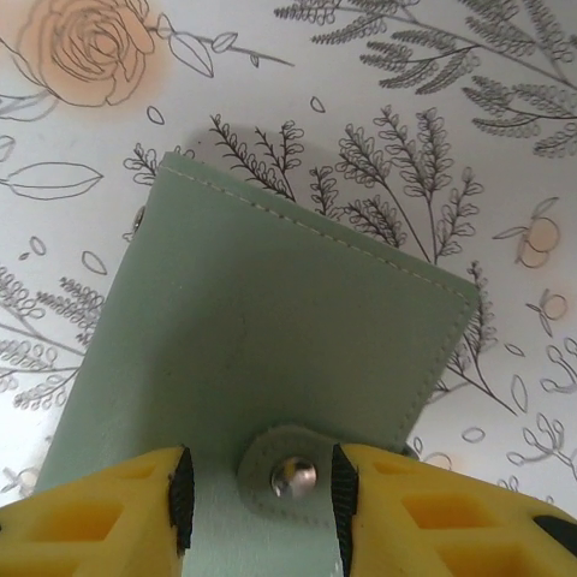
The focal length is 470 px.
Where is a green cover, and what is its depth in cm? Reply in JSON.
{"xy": [256, 317], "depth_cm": 9.3}
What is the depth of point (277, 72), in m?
0.108
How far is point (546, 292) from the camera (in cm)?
12.6
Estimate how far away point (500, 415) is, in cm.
13.0
